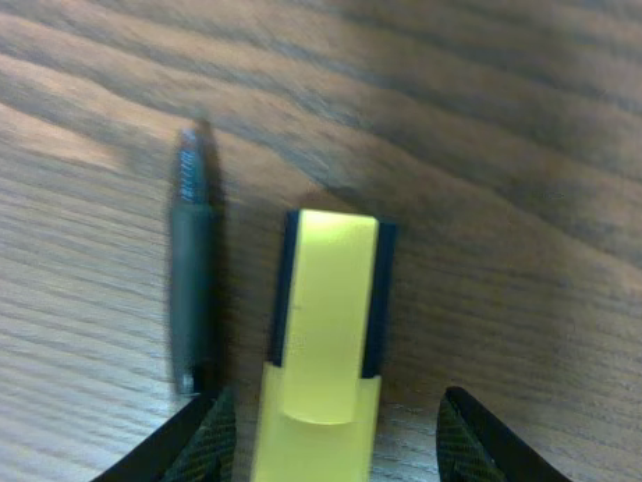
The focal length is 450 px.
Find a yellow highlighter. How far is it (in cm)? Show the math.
Location: (321, 389)
Edge pixels: (269, 354), (379, 365)
Size in the image = sqrt((379 - 269)^2 + (365 - 354)^2) = 111 px
Real size ≈ 2.2 cm
Distance from the camera = focal length * real size / size in the image = 450 * 2.2 / 111 = 8.9 cm
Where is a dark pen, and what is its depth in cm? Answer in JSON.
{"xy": [194, 339], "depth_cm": 9.8}
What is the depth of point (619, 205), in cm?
10.3
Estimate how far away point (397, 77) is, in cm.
10.5
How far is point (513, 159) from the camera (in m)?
0.104
